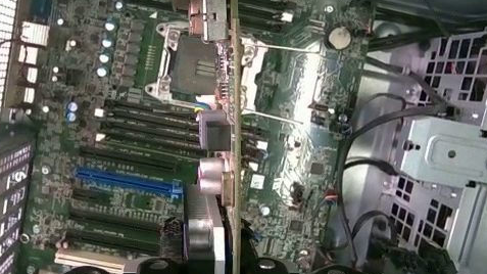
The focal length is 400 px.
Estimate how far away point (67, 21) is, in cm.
36.1
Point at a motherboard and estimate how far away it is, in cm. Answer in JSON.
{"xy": [122, 80], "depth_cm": 36.5}
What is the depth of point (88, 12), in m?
0.360
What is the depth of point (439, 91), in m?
0.351
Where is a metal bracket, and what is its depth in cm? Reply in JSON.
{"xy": [450, 153], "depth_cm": 29.5}
